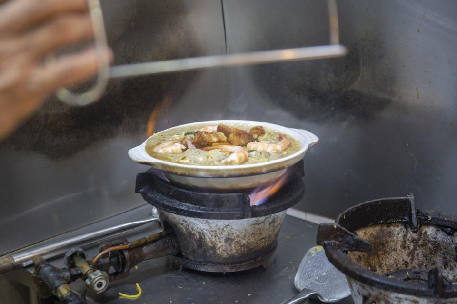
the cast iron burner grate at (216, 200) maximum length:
21 centimeters
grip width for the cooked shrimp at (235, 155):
2 centimeters
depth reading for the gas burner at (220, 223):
81 centimeters
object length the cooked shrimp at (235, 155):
6 centimeters
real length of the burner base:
14 centimeters
